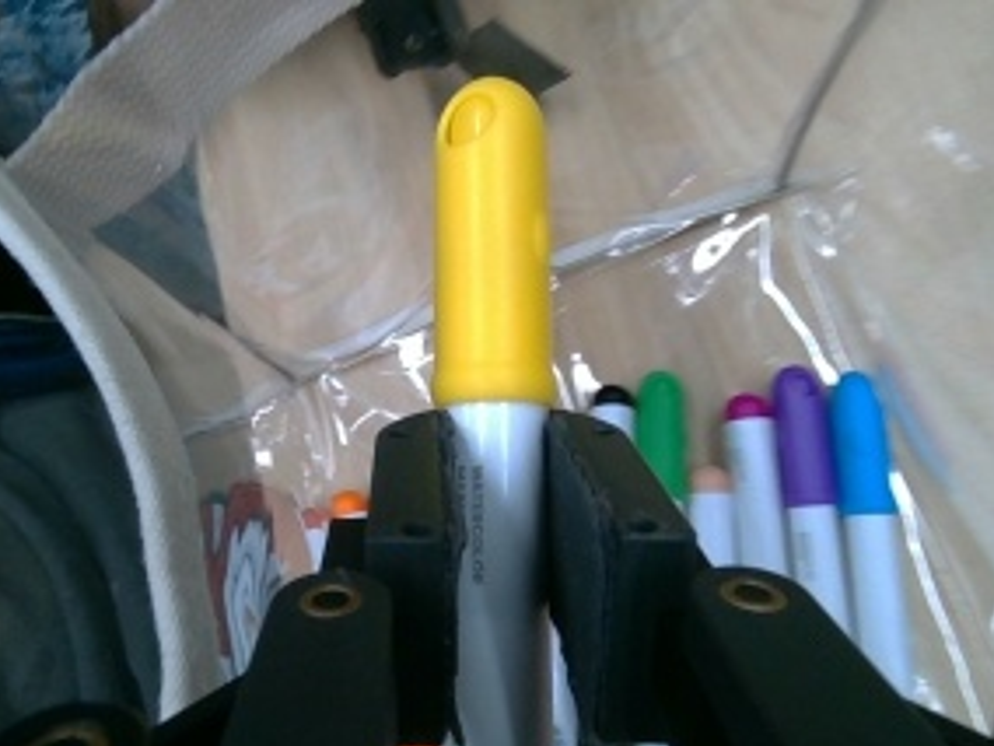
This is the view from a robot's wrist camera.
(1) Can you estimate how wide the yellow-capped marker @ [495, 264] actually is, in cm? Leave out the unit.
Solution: 2.0
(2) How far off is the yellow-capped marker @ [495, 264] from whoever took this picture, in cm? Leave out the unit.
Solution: 12.0
